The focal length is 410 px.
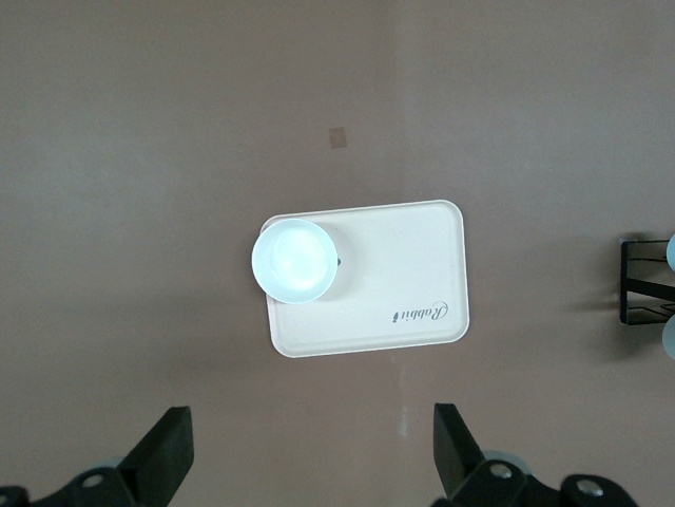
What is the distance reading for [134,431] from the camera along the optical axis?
25.50 inches

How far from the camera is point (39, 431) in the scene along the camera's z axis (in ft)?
2.118

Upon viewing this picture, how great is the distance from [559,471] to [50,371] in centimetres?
83.3

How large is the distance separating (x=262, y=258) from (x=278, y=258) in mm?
29

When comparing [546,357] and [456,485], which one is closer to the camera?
[456,485]

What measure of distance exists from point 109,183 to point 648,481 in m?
0.977

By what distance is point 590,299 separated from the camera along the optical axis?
63.5cm

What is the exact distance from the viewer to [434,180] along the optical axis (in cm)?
61.4

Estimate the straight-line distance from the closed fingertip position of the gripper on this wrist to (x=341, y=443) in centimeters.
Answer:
54.3

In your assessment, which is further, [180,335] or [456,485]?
[180,335]

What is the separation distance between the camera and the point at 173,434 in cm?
13.3

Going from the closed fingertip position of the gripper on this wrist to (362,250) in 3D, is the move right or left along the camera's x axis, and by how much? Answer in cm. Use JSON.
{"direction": "right", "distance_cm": 4.3}

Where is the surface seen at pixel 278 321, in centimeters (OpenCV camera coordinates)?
(-9.5, 9.8, 63.1)

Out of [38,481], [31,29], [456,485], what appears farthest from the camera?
[38,481]

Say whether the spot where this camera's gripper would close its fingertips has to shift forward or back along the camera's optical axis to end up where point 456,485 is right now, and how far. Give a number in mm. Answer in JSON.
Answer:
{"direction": "back", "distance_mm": 45}

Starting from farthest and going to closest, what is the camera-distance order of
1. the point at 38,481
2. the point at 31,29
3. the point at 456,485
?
1. the point at 38,481
2. the point at 31,29
3. the point at 456,485

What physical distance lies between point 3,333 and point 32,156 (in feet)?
0.905

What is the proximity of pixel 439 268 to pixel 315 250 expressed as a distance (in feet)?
0.626

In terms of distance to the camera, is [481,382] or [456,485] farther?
[481,382]

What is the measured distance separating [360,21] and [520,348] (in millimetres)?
550

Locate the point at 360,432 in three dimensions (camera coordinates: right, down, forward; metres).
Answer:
(0.031, 0.279, 0.653)

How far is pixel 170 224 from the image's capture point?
2.020 ft

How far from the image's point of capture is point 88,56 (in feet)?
1.935

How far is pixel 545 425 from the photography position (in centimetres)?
65.5

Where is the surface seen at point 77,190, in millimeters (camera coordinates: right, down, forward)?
(-396, -101, 609)

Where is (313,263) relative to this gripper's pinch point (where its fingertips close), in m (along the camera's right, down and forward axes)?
(-0.029, -0.054, 0.439)

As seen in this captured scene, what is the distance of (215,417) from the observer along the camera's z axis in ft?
2.122
